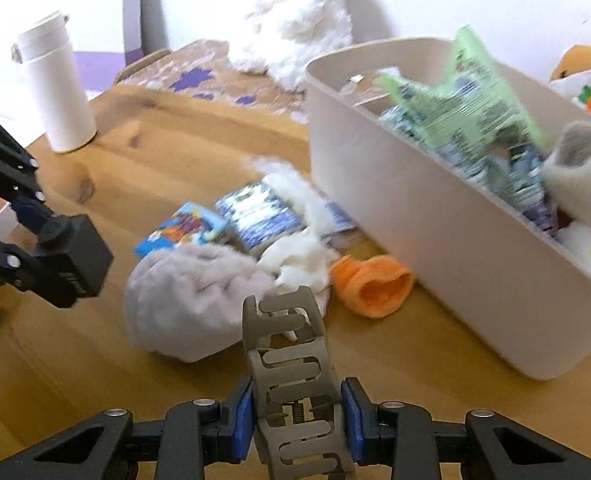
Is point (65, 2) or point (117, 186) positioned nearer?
point (117, 186)

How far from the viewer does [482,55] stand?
26.7cm

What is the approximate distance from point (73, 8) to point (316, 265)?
2.330 ft

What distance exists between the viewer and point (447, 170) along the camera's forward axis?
0.205 metres

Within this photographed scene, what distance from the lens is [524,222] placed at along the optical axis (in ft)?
0.576

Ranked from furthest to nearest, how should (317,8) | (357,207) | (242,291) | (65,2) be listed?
(65,2)
(317,8)
(357,207)
(242,291)

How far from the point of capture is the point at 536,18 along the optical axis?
382mm

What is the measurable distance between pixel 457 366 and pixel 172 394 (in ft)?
0.615

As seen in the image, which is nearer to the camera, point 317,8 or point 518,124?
point 518,124

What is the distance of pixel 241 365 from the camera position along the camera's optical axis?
0.243m

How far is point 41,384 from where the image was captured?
8.92 inches

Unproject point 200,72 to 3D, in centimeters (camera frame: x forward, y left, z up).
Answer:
(53.7, 13.6, 24.4)

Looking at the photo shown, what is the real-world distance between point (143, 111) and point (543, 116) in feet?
1.477

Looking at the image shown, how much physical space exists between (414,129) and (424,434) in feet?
0.871

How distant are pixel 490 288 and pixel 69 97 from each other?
45.0 cm

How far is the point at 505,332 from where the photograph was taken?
0.226 meters

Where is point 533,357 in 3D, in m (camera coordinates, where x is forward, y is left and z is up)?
(0.214, -0.150, -0.070)

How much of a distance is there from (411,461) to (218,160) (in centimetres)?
36.3

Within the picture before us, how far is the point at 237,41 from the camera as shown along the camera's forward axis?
0.483 m

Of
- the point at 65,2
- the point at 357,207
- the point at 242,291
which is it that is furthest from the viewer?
the point at 65,2

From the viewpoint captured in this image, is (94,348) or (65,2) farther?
(65,2)

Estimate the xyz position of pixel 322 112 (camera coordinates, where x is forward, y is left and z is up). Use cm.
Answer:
(28.1, -1.9, 9.2)

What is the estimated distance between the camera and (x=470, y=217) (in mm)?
208
